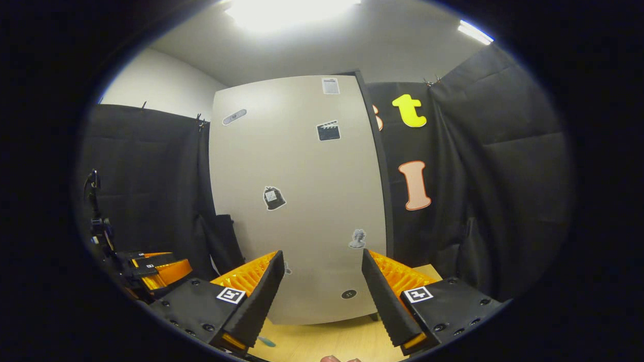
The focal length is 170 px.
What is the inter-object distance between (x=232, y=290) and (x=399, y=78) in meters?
1.363

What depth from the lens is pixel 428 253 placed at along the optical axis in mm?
736

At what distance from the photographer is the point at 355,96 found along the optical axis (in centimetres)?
30.2

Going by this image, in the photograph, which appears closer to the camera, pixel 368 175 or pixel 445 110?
pixel 368 175

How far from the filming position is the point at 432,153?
2.472 ft

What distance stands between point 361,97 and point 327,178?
20.9 centimetres

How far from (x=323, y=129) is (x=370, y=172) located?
12.8cm

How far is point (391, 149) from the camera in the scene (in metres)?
0.799

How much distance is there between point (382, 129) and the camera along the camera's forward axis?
0.812 metres

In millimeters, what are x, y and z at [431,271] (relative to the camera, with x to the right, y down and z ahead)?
(567, 529, 585)

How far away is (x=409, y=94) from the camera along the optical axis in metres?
0.793

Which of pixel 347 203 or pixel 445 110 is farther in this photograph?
pixel 445 110

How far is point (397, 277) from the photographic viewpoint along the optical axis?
8.8 cm

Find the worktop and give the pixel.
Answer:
(322, 342)

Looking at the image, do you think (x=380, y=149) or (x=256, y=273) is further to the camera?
(x=380, y=149)

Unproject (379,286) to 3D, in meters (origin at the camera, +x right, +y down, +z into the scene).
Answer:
(0.040, 0.082, 0.086)

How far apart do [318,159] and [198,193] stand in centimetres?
123.9

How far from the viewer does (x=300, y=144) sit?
0.992ft
